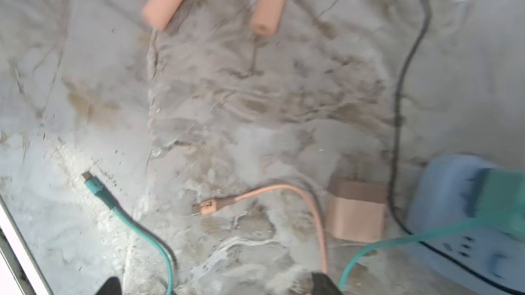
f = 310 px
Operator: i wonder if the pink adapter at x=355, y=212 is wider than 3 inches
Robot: no
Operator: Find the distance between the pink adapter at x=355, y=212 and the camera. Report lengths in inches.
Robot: around 10.1 inches
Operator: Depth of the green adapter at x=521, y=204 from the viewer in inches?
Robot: around 8.4 inches
